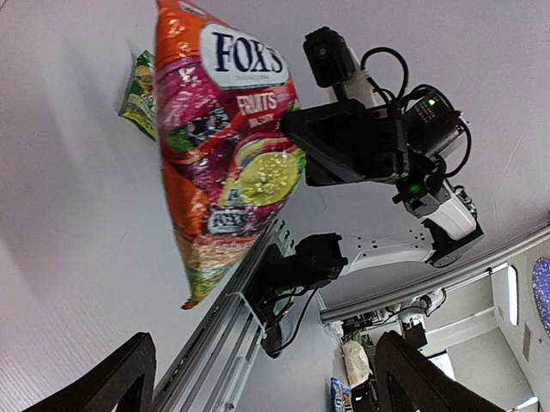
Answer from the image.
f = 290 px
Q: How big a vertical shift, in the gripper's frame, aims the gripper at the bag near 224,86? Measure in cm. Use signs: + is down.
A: -8.0
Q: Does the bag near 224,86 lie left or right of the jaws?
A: left
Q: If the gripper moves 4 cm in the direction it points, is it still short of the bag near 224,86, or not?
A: yes
